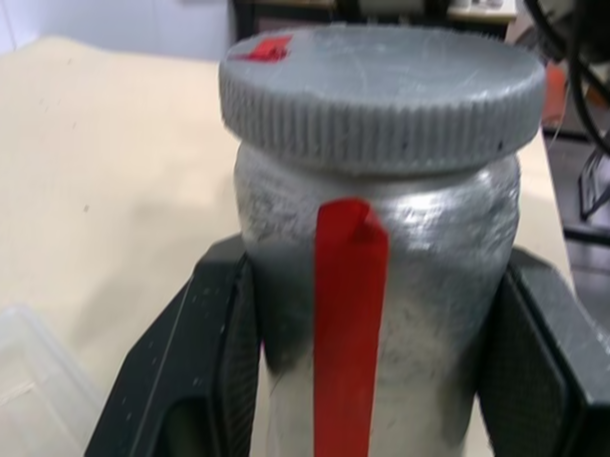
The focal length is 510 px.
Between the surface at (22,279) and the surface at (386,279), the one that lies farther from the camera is the surface at (22,279).
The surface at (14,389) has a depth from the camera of 25 cm.
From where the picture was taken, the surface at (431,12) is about 15 cm away.
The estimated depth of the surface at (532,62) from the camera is 7 cm.
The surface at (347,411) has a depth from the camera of 8 cm.
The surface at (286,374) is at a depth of 8 cm.
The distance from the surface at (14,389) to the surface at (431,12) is 25 cm.
